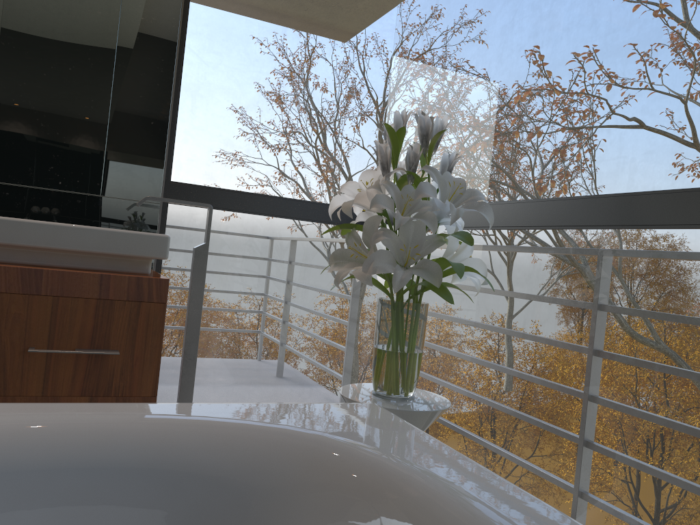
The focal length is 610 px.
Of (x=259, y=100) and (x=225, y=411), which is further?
(x=259, y=100)

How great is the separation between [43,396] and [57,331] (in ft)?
0.67

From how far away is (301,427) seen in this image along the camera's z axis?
1169mm

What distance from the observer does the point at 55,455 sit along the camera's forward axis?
3.32ft

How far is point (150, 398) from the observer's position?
2036 mm

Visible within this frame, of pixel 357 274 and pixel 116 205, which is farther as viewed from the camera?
pixel 116 205

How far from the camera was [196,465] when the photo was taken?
107cm

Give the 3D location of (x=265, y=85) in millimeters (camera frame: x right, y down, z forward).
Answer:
(-728, -1477, 5227)

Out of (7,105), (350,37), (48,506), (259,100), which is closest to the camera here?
(48,506)

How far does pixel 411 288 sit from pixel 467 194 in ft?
0.93

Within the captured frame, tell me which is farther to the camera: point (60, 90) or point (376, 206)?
point (60, 90)

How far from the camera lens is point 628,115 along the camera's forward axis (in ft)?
11.3

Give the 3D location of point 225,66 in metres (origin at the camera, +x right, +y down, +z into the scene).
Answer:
(-1.03, -1.57, 5.02)

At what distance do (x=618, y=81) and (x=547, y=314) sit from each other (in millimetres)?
1416

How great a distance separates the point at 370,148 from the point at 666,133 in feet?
24.4

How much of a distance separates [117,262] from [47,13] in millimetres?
1006

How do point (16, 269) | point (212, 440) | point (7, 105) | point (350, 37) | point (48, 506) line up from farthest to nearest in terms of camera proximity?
point (350, 37) → point (7, 105) → point (16, 269) → point (212, 440) → point (48, 506)

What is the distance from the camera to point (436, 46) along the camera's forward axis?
193 inches

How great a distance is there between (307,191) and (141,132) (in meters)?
22.8

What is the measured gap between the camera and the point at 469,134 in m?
20.4

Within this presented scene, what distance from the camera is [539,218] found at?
1846 mm

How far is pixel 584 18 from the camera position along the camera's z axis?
3.73 meters

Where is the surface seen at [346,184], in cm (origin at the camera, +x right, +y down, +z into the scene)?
(-1, -19, 164)
